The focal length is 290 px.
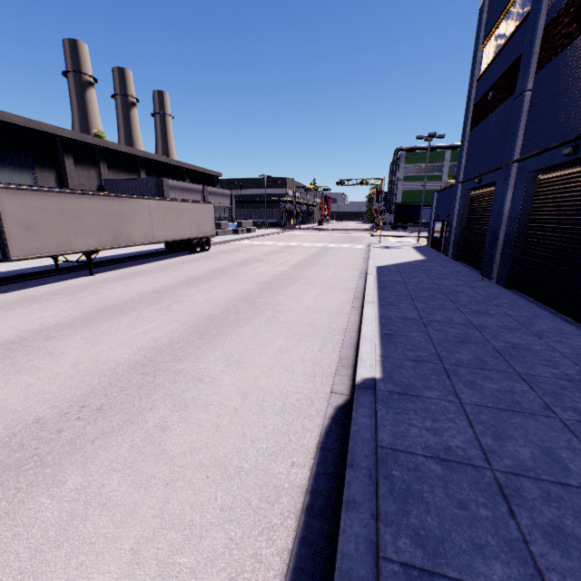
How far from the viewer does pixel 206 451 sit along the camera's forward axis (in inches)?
150

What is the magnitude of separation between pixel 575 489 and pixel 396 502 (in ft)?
6.32

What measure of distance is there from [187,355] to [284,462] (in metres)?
3.60

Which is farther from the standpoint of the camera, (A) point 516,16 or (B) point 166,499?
(A) point 516,16

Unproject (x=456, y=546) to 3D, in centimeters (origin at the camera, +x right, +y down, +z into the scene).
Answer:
(142, 220, 250)

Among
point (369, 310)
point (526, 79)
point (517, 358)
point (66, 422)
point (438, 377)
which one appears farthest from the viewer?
point (526, 79)

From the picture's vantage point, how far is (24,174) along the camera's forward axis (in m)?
26.0

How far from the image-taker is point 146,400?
484 cm

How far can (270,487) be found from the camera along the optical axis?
3.31m

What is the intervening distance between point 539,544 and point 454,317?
250 inches

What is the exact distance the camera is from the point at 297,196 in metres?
75.0

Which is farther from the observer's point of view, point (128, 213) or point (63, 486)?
point (128, 213)

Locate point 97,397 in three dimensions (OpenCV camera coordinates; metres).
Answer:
(-3.27, 1.81, 4.92)

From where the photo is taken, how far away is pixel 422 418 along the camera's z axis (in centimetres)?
409

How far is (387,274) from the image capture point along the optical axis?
1411 centimetres

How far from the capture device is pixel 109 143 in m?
32.7

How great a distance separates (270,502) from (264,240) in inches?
1345

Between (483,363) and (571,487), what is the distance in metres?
2.76

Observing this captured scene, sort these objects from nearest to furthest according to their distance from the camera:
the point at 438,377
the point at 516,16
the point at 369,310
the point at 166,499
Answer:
the point at 166,499, the point at 438,377, the point at 369,310, the point at 516,16

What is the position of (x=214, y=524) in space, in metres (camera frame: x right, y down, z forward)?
(-0.76, 2.35, 2.92)

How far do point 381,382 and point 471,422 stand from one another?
136 cm

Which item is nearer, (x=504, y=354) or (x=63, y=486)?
(x=63, y=486)

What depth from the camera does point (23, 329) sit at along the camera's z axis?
7719mm
